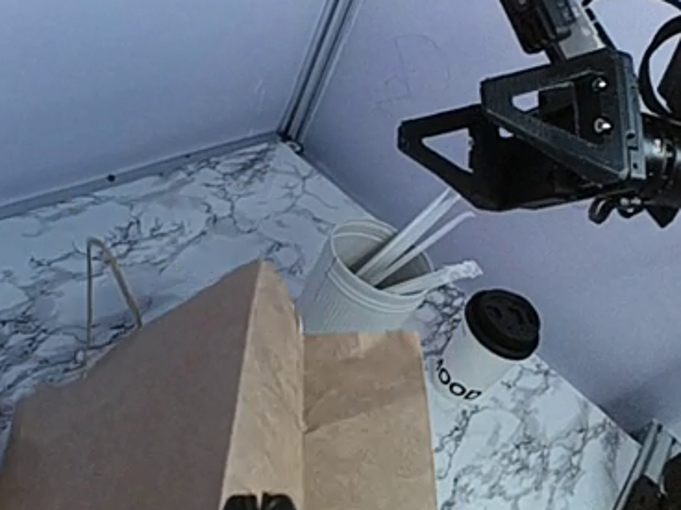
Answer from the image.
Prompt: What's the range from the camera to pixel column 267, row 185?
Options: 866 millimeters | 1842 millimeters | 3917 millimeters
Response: 866 millimeters

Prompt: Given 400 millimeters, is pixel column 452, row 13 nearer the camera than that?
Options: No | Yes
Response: No

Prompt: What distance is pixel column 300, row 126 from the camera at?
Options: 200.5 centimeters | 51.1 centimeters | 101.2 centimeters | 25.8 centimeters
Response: 101.2 centimeters

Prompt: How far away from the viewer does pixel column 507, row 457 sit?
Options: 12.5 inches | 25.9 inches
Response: 25.9 inches

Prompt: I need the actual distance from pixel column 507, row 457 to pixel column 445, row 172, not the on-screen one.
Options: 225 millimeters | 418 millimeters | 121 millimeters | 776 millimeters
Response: 418 millimeters

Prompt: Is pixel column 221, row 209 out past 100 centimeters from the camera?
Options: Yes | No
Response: No

